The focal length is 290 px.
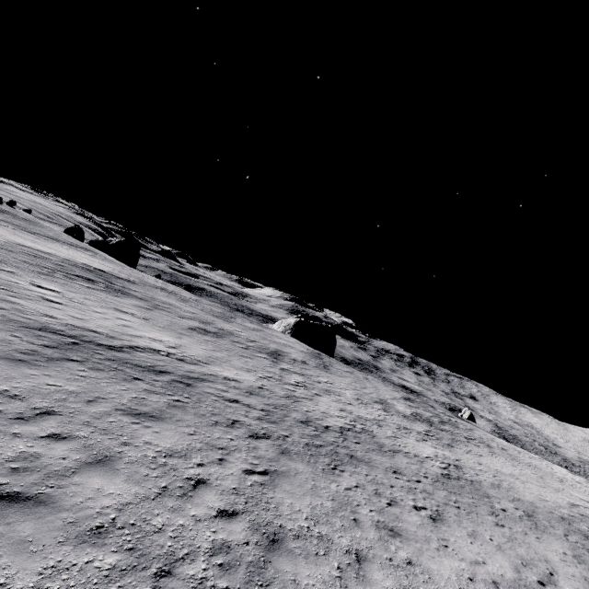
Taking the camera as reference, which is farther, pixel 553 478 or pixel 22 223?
pixel 22 223

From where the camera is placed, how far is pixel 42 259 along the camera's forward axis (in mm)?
27422

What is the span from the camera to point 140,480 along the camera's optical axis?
634cm

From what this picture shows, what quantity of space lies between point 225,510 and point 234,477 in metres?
1.29

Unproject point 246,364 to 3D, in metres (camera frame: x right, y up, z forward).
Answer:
(-3.47, -5.06, 21.17)

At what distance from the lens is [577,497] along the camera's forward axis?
2161 centimetres

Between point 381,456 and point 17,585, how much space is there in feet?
44.6

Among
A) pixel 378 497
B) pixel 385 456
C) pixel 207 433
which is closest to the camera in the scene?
pixel 207 433

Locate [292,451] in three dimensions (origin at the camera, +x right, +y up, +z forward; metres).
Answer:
(-0.08, -5.74, 10.77)

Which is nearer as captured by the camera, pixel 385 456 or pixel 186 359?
pixel 385 456

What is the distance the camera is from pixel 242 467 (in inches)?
333

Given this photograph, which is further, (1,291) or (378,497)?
(1,291)

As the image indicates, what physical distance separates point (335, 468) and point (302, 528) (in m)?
4.16

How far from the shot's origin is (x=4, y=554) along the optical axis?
4.02 metres

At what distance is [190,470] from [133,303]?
72.4 feet

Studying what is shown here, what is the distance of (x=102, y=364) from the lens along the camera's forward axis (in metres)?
11.2

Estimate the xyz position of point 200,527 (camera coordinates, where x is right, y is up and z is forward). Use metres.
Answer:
(-1.86, -4.60, 5.80)

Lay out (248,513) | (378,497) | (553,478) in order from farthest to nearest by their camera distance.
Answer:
(553,478) > (378,497) > (248,513)

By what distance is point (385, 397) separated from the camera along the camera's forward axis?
32.5 metres

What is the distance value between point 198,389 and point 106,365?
3673mm

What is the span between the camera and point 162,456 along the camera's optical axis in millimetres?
7449

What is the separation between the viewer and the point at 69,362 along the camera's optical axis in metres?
10.3

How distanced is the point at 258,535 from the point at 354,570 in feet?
7.49
